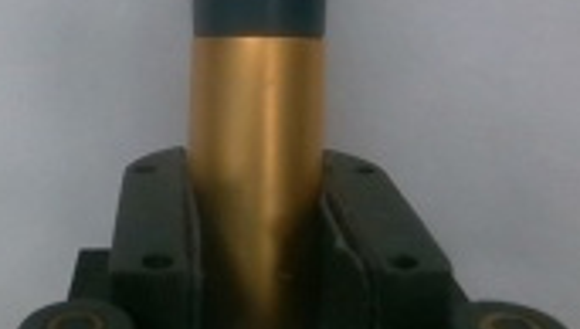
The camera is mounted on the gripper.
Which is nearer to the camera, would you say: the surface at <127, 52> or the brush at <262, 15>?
The brush at <262, 15>, it seems.

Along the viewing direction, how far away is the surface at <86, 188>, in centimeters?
Looks like 11.5 centimeters.

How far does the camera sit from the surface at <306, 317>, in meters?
Looks like 0.084 meters.

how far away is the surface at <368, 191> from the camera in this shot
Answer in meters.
Depth: 0.082 meters.

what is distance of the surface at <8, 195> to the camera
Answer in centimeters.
That's 11.4 centimeters.

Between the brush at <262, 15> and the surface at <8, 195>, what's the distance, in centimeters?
They're about 6.1 centimeters apart.

